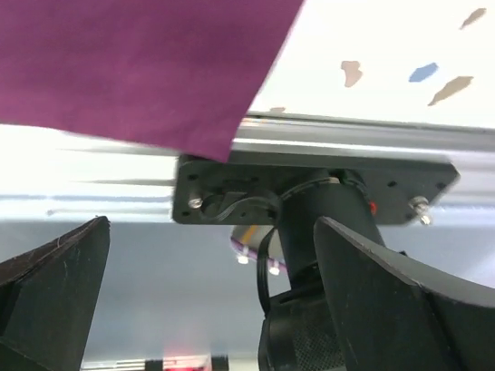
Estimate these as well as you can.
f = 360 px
From the jaws, how far left or right is the purple cloth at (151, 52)? -> Left by 0.028 m
Along the line the hand is pointing, how far ahead of the fingertips does the purple cloth lie? -> Roughly 0.069 m
